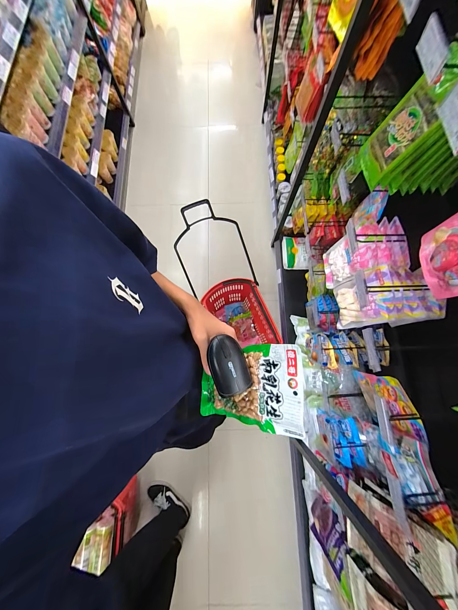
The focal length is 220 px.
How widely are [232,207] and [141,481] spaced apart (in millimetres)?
1871

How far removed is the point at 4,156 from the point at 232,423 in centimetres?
148.7

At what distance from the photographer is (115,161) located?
1634 millimetres

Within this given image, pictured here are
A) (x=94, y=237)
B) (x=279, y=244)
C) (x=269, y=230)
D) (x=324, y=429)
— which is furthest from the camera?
(x=269, y=230)

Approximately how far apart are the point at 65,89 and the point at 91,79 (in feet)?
1.405

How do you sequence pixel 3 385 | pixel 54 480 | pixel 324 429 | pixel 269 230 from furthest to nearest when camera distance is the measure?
pixel 269 230 > pixel 324 429 > pixel 54 480 > pixel 3 385

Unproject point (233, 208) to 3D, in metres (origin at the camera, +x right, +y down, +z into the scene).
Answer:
(0.036, -0.755, 1.683)

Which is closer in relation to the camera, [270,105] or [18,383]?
[18,383]

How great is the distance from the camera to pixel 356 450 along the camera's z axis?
85.7 centimetres

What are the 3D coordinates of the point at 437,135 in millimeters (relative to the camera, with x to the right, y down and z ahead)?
(444, -366, 461)

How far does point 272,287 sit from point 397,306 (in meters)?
0.967

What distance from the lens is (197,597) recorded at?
1.137m

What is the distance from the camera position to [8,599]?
0.539ft

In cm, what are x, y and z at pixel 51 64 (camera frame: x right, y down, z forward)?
(-89.3, -122.0, 105.1)

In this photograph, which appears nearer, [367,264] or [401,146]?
[401,146]

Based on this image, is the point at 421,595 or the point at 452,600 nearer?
the point at 421,595

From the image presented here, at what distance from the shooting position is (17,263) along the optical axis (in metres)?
0.162

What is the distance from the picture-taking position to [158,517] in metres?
1.161

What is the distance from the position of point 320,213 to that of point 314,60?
0.646m

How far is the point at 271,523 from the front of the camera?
1.273m

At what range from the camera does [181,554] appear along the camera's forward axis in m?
1.277

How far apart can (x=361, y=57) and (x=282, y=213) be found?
748 millimetres

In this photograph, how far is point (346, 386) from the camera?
112.9cm
